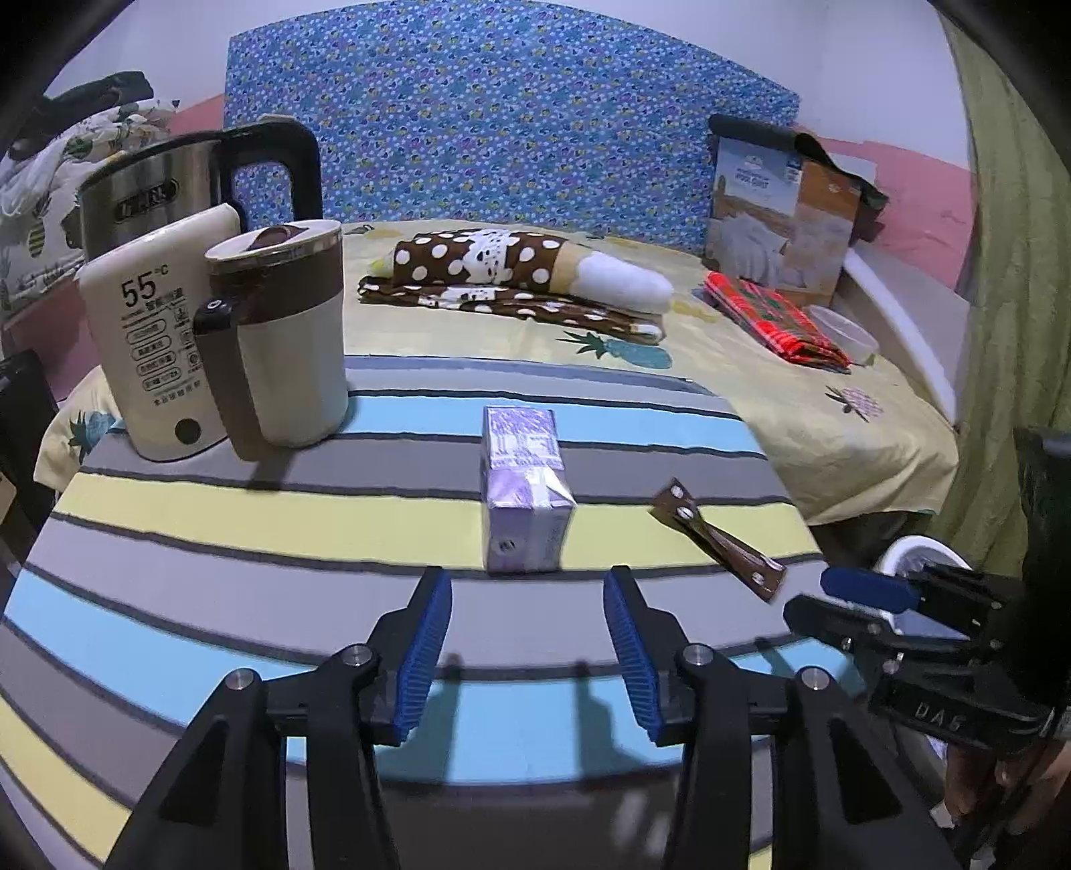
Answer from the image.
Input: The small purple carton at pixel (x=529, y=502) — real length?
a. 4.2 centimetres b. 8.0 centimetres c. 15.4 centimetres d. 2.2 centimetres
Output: b. 8.0 centimetres
